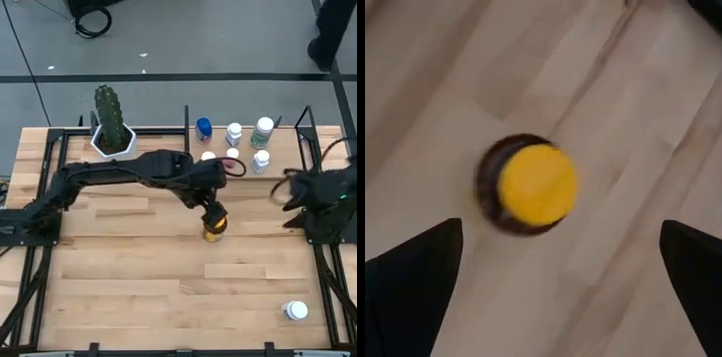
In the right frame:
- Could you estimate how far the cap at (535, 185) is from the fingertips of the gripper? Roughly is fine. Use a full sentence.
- Right now, the cap at (535, 185) is 8 cm from the gripper tips.
